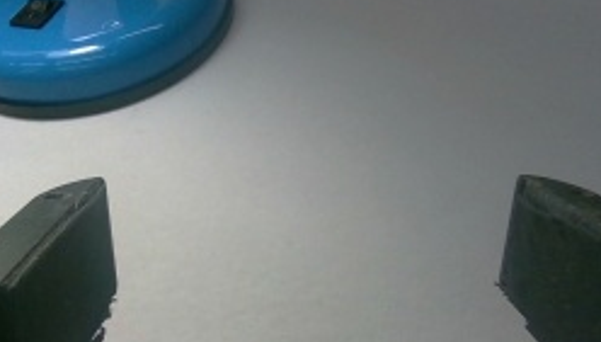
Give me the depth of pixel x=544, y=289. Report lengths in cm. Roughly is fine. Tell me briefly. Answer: Relative to the camera, pixel x=544, y=289 sits at a depth of 9 cm.
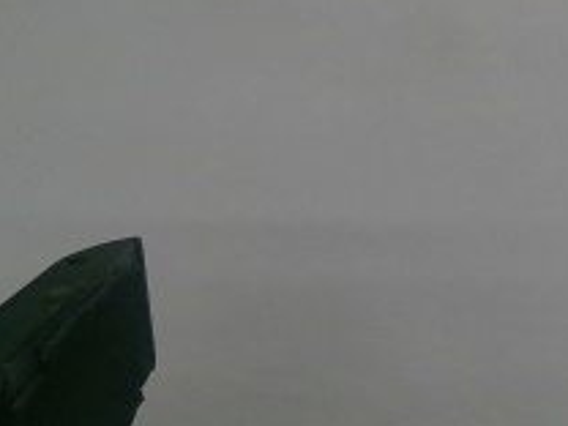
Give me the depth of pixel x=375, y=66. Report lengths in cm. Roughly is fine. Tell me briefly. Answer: Relative to the camera, pixel x=375, y=66 sits at a depth of 25 cm.
